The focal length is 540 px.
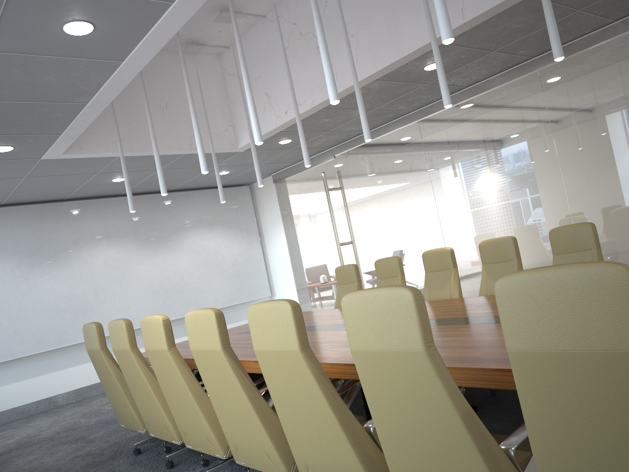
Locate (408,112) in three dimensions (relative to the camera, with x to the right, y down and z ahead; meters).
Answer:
(1.45, -1.92, 8.43)

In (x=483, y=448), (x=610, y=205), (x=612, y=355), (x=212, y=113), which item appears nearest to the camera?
(x=612, y=355)

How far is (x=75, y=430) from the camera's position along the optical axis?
717 centimetres

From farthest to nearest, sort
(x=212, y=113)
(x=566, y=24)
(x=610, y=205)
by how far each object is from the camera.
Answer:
(x=212, y=113) → (x=610, y=205) → (x=566, y=24)

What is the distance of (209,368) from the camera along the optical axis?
355 cm

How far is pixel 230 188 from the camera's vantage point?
1178 cm

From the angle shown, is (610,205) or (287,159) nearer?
(610,205)

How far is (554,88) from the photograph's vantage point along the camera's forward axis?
6.79 m

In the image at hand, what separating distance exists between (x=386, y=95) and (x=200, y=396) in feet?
15.7

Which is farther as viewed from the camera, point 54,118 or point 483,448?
point 54,118

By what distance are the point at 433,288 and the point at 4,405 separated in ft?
23.4

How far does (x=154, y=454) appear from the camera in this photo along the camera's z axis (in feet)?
17.7

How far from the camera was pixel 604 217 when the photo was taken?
6540 mm

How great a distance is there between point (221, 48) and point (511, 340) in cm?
754

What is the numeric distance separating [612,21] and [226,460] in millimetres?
6071

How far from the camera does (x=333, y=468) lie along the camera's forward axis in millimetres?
2913

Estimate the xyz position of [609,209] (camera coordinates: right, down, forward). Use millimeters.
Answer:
(3506, -318, 6485)

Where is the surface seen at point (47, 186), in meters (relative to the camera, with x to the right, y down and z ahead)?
(-4.13, -0.76, 8.43)

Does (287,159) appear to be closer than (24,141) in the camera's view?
No

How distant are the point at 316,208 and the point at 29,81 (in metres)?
6.56

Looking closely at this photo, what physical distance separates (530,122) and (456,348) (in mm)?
4870

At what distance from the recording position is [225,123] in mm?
8401

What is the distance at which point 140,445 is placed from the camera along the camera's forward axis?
5.81m
